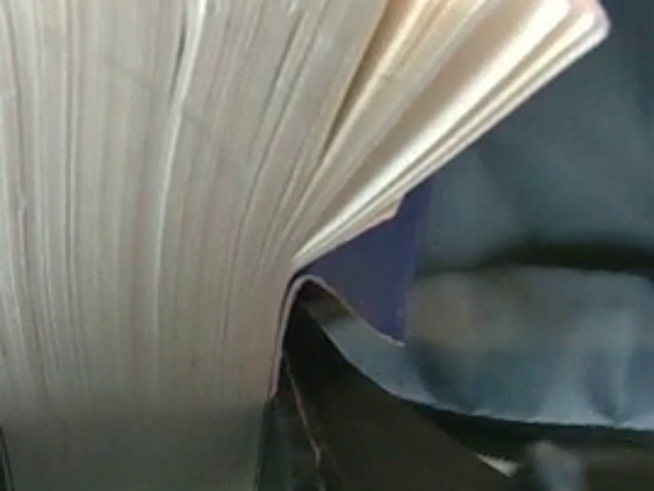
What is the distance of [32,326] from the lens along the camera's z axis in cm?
8.9

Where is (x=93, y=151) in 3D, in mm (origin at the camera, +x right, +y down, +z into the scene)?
(-18, -7, 78)

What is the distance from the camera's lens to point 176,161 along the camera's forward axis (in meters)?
0.080

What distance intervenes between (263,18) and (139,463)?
0.172 feet

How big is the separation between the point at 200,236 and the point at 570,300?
16.2 cm

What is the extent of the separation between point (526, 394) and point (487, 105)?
0.522ft

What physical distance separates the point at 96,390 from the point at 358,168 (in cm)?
3.3

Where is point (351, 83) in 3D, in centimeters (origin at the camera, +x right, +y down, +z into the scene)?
(0.2, -1.2, 8.0)

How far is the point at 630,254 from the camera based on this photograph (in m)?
0.233

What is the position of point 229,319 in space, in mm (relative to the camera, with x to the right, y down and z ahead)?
(-9, 6, 93)

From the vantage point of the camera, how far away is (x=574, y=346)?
0.230 m

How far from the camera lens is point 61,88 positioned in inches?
2.89

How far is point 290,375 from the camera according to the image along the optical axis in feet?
0.348

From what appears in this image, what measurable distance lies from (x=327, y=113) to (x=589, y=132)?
0.164 meters

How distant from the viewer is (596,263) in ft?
0.783

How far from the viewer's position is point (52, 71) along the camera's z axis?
0.072 meters

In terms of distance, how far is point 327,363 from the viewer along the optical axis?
110mm
